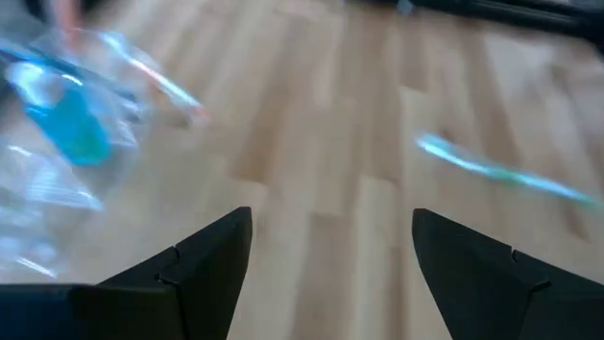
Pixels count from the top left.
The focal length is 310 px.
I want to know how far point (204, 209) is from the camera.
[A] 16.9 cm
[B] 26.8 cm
[B] 26.8 cm
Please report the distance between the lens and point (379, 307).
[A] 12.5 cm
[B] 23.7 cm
[B] 23.7 cm
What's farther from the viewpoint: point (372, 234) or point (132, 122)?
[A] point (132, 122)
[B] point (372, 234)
[A] point (132, 122)
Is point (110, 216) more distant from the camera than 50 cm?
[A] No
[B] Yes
[A] No
